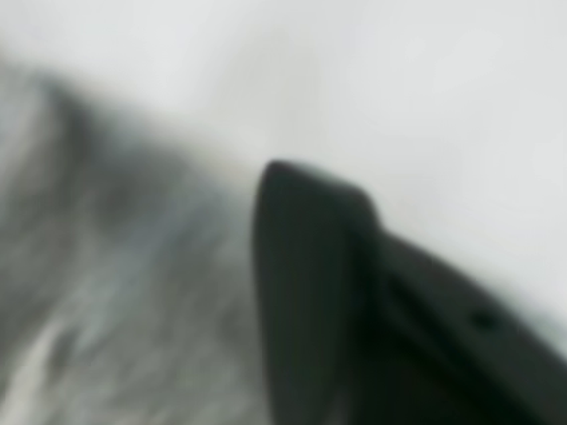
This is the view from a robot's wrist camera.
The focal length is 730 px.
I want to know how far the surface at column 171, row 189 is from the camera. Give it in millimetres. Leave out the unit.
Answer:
245
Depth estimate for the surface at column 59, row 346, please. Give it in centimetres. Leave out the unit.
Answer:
21.1
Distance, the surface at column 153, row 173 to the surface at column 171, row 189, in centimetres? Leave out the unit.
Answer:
0.8
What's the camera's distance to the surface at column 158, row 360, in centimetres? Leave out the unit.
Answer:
22.1
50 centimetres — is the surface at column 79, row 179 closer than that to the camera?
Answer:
Yes
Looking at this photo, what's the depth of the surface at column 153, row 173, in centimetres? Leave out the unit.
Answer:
24.5
